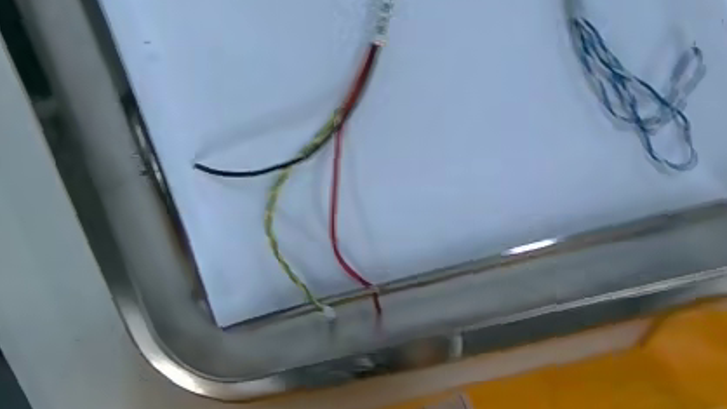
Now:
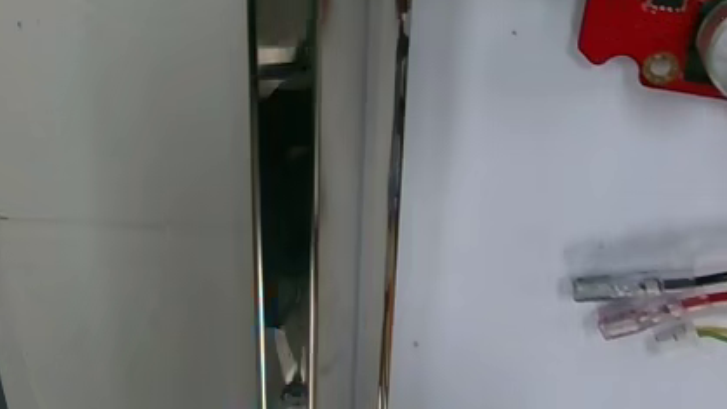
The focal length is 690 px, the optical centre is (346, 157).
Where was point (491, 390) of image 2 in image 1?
[168, 1]
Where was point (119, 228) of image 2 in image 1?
out of view
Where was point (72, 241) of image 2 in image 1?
out of view
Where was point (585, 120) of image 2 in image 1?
out of view
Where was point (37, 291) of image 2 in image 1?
out of view
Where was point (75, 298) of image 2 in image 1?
out of view
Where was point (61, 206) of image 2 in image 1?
out of view
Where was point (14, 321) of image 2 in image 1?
out of view
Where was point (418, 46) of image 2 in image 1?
out of view
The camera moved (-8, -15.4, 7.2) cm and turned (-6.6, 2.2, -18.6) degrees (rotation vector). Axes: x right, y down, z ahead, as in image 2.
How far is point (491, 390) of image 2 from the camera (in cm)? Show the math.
Same point in image 1: (168, 1)
Lens distortion: small
Corrected for the turn = (168, 1) rotated by (6.6, -2.2, 18.6) degrees = (208, -142)
Disparity in y = -142 - 390 = -532 px
Pixels from centre = -142 - 157 = -299 px
Depth = (focal length × move down - pixels from centre × move ahead) / disparity = (690 × (-15.4) - (-299) × 7.2) / (-532) = (-10626 - (-2152.8)) / (-532) = -8473.2 / (-532) = 15.9 cm
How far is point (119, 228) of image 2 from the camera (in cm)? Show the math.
Same point in image 1: out of view, so can't triangulate
Estimated depth ≈ 16.1 cm
